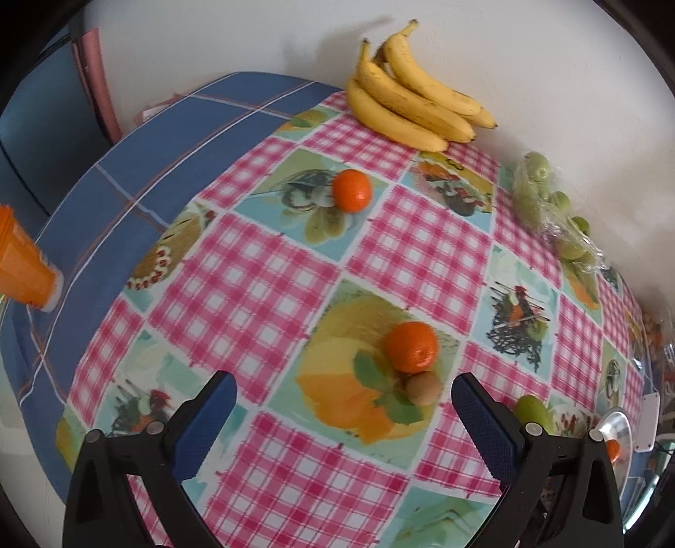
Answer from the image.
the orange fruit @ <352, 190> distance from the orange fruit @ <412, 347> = 5 in.
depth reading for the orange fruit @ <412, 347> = 6 in.
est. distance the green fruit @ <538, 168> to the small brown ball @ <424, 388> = 13 in.
